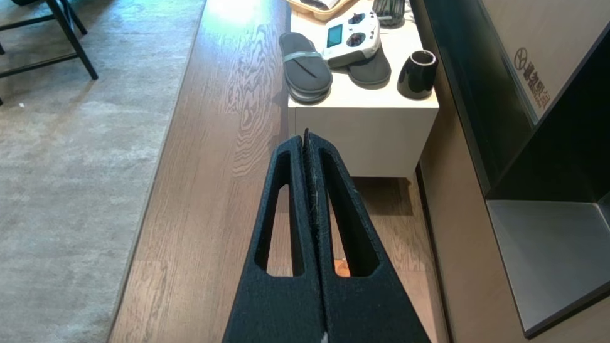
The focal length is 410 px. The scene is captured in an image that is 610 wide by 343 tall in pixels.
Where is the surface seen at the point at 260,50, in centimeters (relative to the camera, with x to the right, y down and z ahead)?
(-21.3, -55.1, 180.7)

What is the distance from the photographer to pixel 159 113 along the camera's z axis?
1.549 m

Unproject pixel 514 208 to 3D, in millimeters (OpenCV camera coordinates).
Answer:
(424, 75, 862)

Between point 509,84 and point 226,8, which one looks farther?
point 226,8

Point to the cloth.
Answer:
[342, 267]

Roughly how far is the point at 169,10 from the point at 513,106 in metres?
1.738

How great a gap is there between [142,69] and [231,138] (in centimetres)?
59.2

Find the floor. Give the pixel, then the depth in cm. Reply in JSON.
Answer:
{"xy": [219, 176], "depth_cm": 138.2}

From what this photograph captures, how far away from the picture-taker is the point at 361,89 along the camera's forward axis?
1065 millimetres

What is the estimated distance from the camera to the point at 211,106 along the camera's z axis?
1.583 meters

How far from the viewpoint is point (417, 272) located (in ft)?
3.915

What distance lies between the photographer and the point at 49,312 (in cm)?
107.7

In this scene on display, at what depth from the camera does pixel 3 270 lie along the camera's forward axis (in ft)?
3.747

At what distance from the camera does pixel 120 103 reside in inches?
62.00

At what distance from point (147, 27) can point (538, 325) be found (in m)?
1.919

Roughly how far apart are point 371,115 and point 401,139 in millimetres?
134

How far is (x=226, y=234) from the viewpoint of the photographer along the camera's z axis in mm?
1250

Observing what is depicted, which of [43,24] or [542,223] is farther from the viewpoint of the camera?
[43,24]

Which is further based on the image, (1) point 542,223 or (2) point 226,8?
(2) point 226,8
